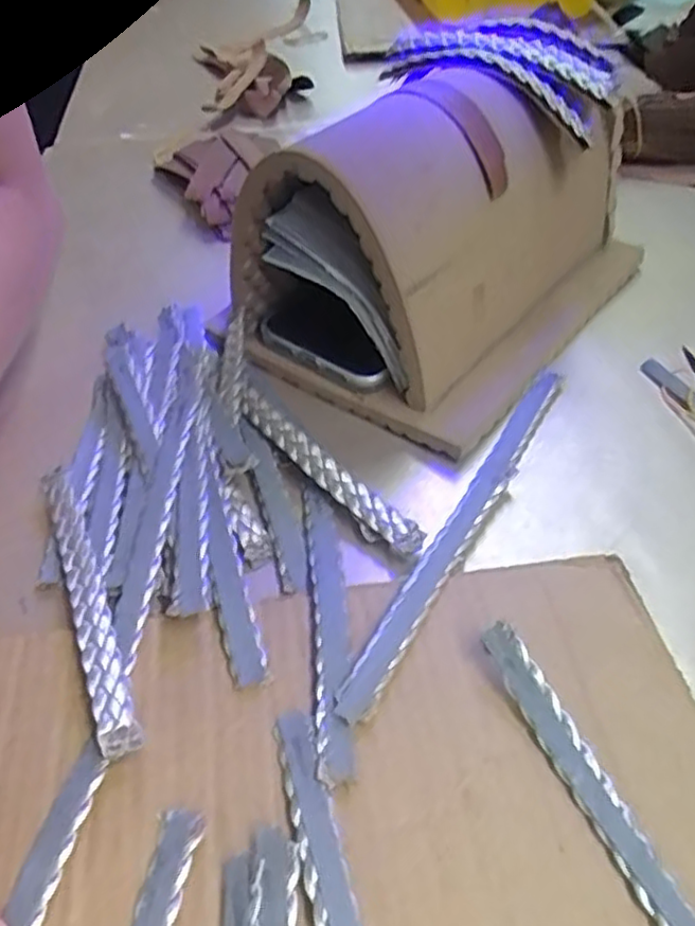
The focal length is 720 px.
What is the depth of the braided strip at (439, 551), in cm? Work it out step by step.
Endpoints: (554, 373), (344, 721)
True size ~ 16.7 cm
Apparent size = sqrt((554 - 344)**2 + (721 - 373)**2) = 406 px
Distance = focal length * true size / apparent size = 720 * 16.7 / 406 = 29.6 cm
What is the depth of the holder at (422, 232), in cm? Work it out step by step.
Endpoints: (228, 261), (643, 261)
True size ~ 20.8 cm
Apparent size = 643 - 228 = 415 px
Distance = focal length * true size / apparent size = 720 * 20.8 / 415 = 36.1 cm
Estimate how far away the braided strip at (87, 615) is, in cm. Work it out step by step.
Endpoints: (60, 468), (123, 756)
True size ~ 10.9 cm
Apparent size = sqrt((123 - 60)**2 + (756 - 468)**2) = 295 px
Distance = focal length * true size / apparent size = 720 * 10.9 / 295 = 26.6 cm
